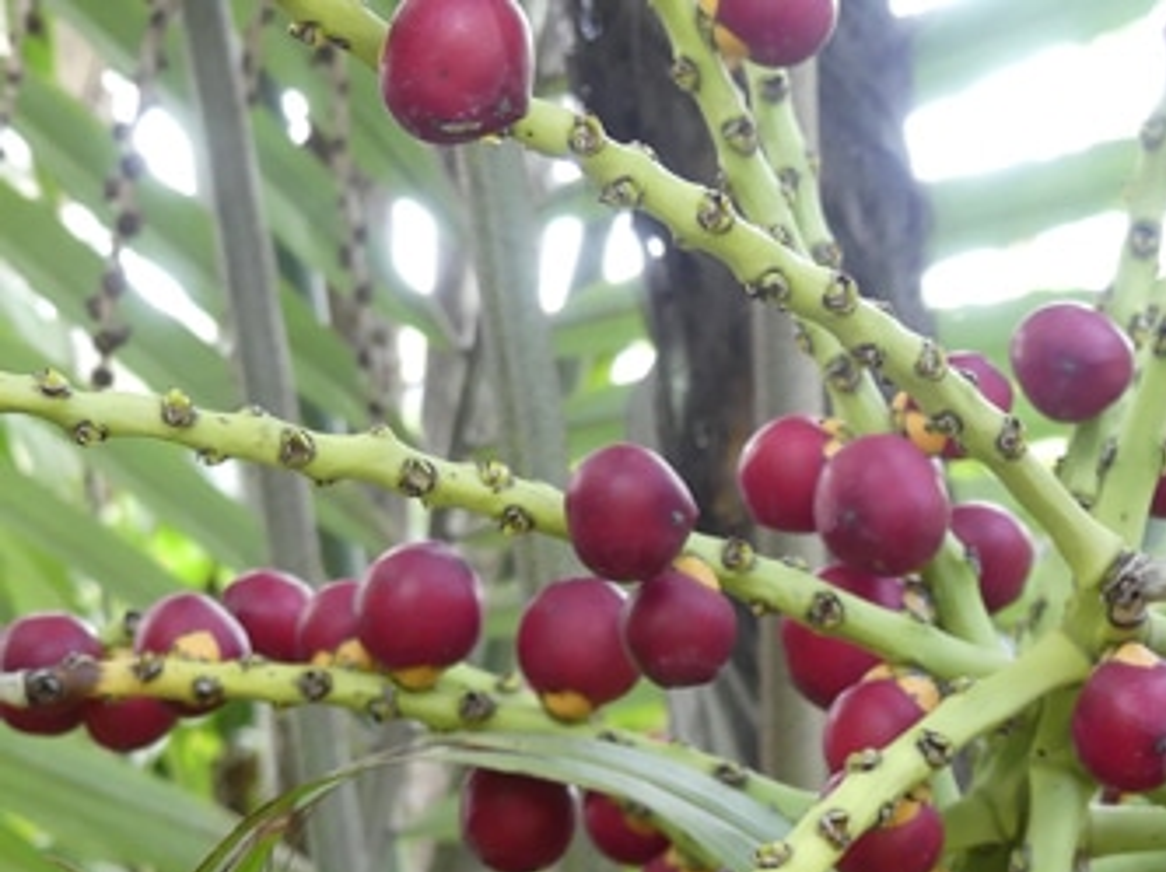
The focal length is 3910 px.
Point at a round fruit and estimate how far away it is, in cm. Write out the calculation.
Location: (880, 506)
Edges: (852, 443), (912, 569)
Size in pixels = √((912 − 852)² + (569 − 443)²) = 140 px
Physical size ≈ 1.2 cm
Depth = focal length × physical size / size in pixels = 3910 × 1.2 / 140 = 33.5 cm
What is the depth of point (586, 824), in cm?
37.4
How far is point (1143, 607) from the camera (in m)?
0.322
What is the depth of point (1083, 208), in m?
0.476
